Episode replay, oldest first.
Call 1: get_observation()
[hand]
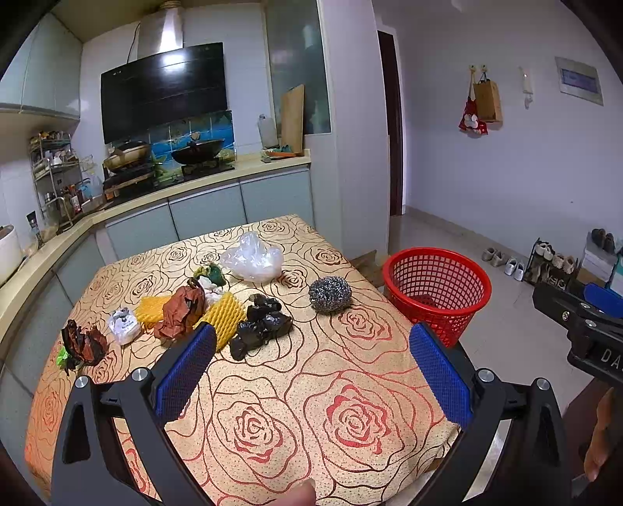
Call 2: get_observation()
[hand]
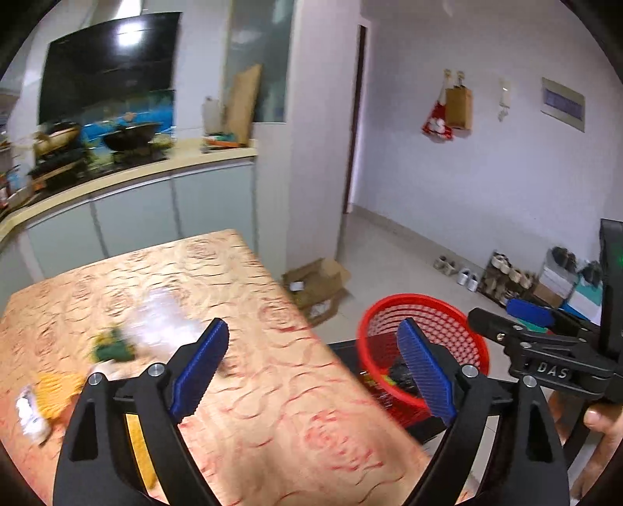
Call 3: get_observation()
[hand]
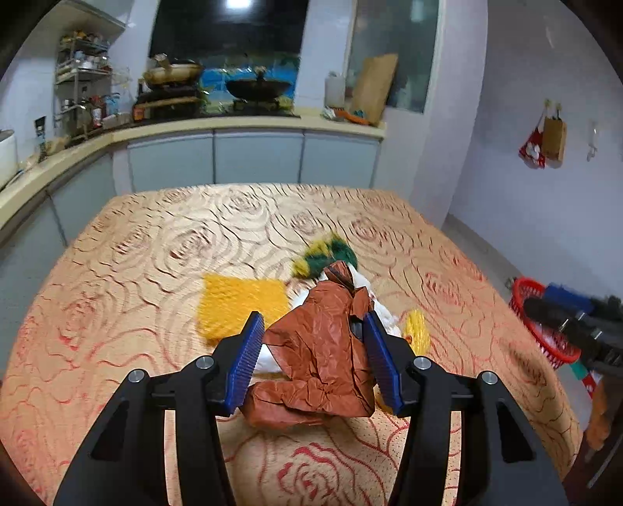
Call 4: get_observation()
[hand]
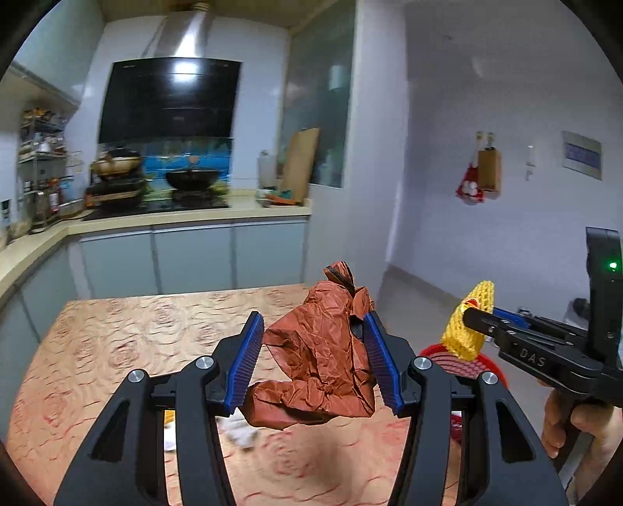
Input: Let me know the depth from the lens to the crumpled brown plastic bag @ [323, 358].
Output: 10.2 centimeters
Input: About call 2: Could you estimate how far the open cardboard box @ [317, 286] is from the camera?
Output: 109.5 centimeters
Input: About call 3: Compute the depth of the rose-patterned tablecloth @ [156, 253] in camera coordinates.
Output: 26.0 centimeters
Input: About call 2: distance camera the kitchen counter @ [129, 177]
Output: 69.3 centimeters
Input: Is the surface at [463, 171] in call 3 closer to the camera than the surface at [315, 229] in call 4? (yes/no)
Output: no
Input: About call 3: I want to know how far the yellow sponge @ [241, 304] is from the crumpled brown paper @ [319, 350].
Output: 10.9 centimeters
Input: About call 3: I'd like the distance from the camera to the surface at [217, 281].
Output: 20.6 centimeters
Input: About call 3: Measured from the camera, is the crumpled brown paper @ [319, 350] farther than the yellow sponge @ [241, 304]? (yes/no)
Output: no
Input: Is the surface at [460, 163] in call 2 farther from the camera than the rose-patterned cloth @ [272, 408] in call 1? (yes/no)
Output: yes
